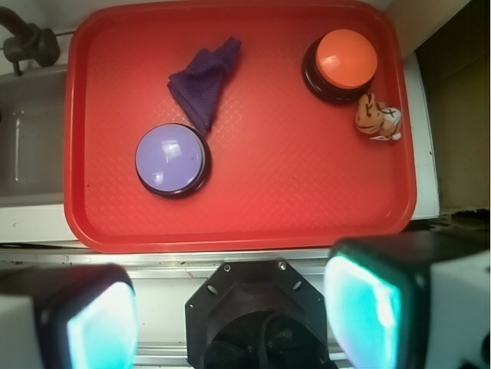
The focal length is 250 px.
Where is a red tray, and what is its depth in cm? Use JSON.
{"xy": [307, 200], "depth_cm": 29.6}
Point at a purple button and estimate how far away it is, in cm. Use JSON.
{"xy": [170, 159], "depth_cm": 26.7}
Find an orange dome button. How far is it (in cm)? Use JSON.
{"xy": [344, 63], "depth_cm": 27.4}
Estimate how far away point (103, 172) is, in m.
0.290
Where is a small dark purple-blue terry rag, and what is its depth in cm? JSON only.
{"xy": [203, 81], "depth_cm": 28.6}
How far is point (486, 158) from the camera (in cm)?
25.6
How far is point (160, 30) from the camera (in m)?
0.305
